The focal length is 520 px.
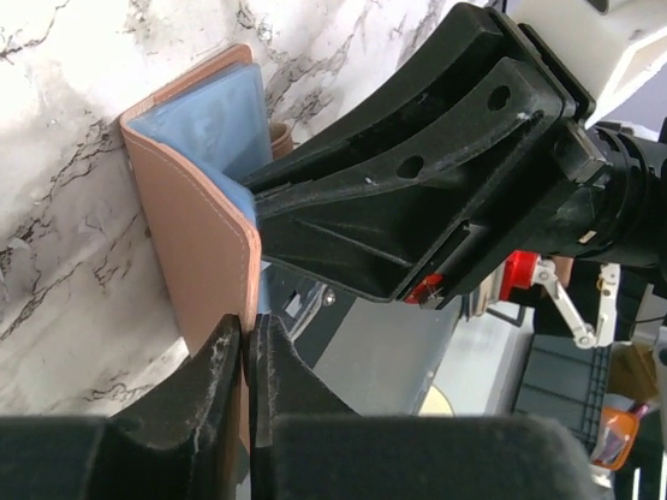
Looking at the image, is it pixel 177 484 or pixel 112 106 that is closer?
pixel 177 484

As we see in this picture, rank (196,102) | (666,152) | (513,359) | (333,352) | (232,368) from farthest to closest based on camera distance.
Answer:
(513,359) → (333,352) → (666,152) → (196,102) → (232,368)

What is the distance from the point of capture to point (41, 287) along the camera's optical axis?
153mm

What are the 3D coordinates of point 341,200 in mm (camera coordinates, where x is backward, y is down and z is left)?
(-182, -17, -2)

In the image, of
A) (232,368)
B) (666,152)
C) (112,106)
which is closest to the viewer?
(232,368)

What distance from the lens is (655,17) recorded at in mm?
158

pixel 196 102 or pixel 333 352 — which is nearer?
pixel 196 102

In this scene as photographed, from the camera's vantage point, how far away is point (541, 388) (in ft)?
8.48

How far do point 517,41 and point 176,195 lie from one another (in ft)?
0.40

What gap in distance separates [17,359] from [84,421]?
14.6 centimetres

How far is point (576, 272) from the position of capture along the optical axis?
143.1cm

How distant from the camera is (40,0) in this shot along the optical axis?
0.437 ft

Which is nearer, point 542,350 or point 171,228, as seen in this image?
point 171,228

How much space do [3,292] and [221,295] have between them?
64 mm

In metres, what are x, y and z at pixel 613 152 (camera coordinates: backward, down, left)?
(-0.213, -0.038, -0.108)

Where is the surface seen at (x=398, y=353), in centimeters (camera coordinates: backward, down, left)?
(-61.9, 12.2, -7.4)

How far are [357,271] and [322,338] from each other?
183 mm

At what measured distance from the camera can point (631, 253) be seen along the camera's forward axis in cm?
23.1

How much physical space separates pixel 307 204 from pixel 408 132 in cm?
4.6

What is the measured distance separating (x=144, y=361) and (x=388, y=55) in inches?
10.86

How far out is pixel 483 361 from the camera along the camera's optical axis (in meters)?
2.73

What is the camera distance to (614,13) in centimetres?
16.1

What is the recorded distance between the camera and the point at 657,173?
22.0 cm
